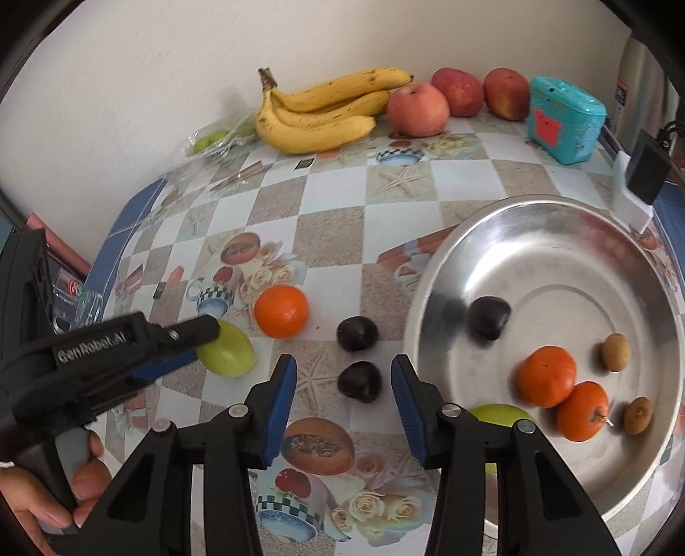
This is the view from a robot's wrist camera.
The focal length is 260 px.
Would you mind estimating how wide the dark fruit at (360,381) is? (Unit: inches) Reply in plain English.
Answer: The width across the dark fruit at (360,381) works out to 1.0 inches.
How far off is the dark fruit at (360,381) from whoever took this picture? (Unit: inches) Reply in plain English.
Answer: From the viewpoint of this photo, the dark fruit at (360,381) is 5.8 inches away.
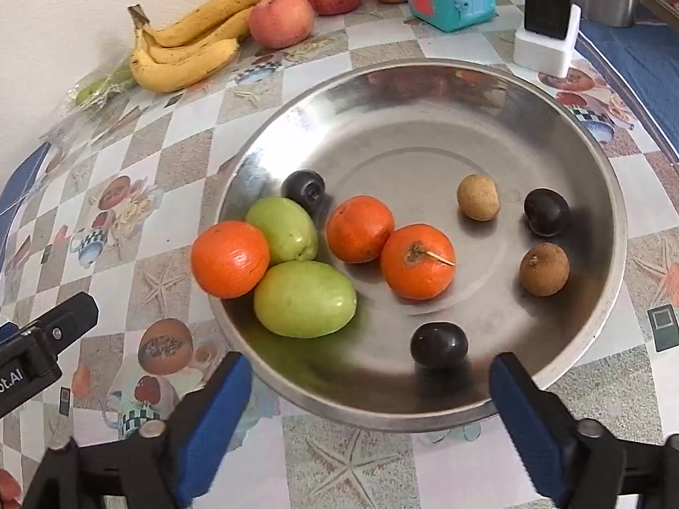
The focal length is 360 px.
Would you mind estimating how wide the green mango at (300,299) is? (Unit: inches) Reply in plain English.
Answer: The width across the green mango at (300,299) works out to 2.0 inches.
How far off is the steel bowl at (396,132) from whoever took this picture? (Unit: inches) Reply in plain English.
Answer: From the viewpoint of this photo, the steel bowl at (396,132) is 9.4 inches away.
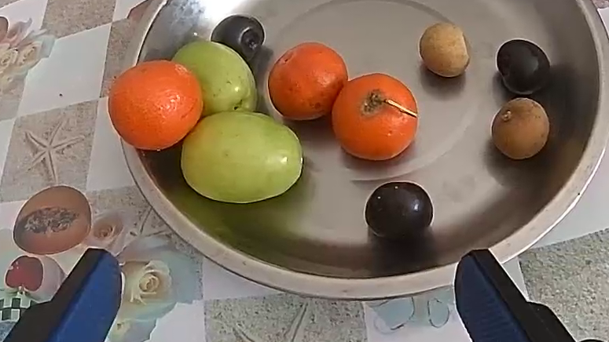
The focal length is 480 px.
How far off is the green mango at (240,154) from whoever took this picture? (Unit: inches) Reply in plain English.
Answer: From the viewpoint of this photo, the green mango at (240,154) is 7.5 inches away.
